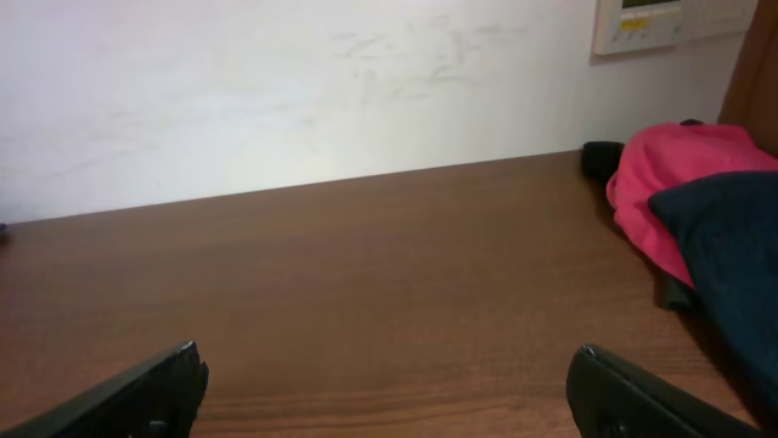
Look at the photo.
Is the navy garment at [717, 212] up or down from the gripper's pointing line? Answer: Down
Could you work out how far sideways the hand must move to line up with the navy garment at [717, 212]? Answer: 29cm to the right
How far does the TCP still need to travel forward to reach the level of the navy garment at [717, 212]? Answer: Roughly 24cm
